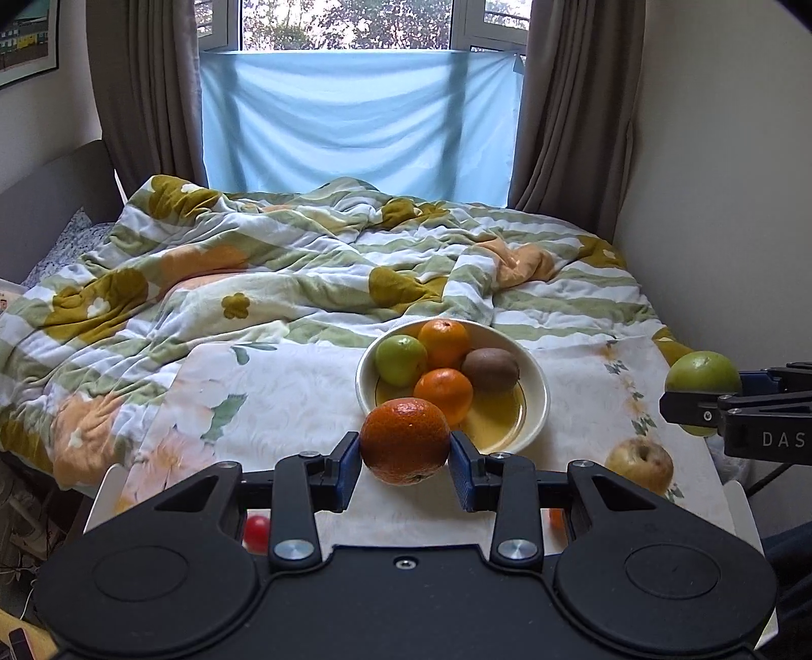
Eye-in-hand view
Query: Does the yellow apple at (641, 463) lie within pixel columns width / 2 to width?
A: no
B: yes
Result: B
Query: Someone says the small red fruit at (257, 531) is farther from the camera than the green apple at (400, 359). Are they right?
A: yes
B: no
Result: B
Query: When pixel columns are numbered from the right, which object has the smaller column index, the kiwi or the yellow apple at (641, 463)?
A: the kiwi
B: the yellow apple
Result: B
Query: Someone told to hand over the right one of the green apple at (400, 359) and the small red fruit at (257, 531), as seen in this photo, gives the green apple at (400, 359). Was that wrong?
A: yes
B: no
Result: B
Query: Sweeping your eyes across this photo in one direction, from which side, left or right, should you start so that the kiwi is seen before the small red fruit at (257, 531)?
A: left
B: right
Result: B
